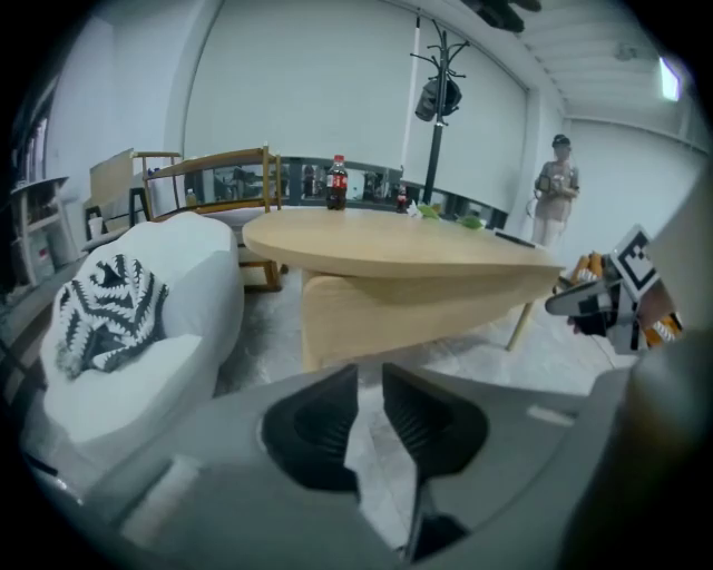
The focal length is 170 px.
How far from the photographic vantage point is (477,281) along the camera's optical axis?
197 mm

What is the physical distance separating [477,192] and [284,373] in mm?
2080

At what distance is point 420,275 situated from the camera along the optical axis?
14.3 centimetres

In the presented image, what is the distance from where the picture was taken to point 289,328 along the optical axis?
0.62 metres

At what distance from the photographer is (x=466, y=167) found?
4.124ft

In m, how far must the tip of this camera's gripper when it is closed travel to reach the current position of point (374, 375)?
0.44

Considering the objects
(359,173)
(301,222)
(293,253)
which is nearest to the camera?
(293,253)

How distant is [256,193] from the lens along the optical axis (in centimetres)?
113.2

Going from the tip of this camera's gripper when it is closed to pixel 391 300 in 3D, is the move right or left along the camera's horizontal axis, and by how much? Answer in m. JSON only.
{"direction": "right", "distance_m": 0.021}

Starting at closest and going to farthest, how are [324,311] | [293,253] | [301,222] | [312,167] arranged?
[293,253]
[324,311]
[301,222]
[312,167]

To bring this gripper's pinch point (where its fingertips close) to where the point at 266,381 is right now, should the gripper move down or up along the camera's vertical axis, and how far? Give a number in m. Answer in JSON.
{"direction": "down", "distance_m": 0.249}

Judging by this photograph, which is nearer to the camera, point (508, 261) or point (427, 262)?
point (427, 262)

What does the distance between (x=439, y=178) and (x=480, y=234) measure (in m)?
1.17

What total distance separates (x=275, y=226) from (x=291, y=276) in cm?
84.0

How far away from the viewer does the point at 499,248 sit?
0.27 meters

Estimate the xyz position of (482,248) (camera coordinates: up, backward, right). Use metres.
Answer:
(0.050, -0.238, 0.196)

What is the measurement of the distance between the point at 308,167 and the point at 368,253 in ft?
4.34

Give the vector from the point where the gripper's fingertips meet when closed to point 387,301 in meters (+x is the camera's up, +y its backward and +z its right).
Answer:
(0.032, -0.056, 0.017)

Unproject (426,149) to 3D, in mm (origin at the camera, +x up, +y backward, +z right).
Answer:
(1056, -1120, 516)

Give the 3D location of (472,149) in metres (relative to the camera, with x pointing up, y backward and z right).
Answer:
(1.222, -1.174, 1.037)

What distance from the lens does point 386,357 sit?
541 millimetres

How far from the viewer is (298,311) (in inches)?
28.31

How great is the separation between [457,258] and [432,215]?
0.46 m

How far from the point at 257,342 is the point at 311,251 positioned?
0.58m

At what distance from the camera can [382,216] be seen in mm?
446

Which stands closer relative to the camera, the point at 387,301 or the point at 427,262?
the point at 427,262

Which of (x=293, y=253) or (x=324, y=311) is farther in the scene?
(x=324, y=311)
